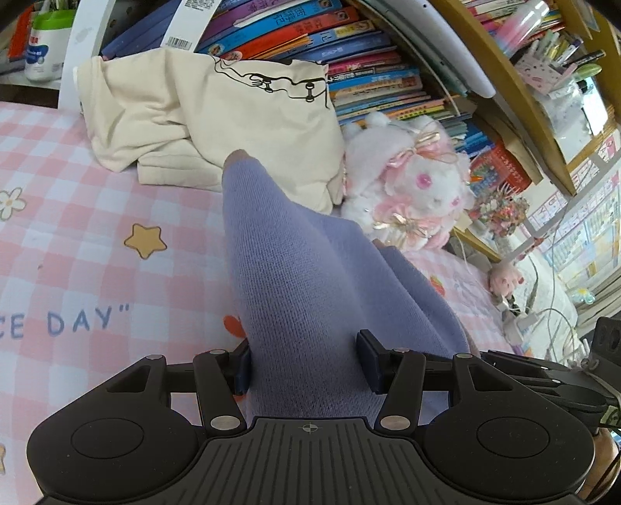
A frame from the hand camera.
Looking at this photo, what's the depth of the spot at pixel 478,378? The range from the camera to the spot at pixel 478,378 is 8.0 centimeters.
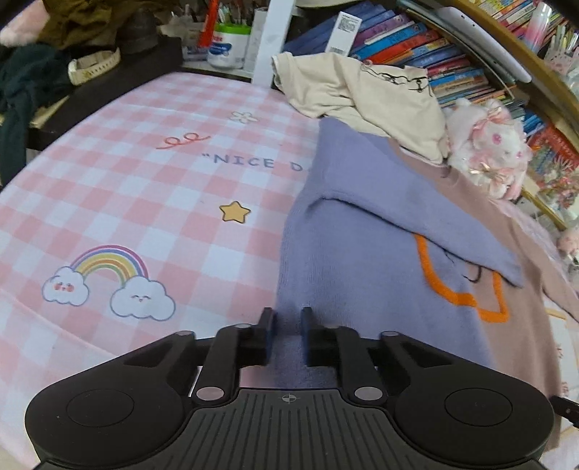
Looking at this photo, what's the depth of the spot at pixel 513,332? The range from the camera to the spot at pixel 513,332 is 20.8 centimeters.
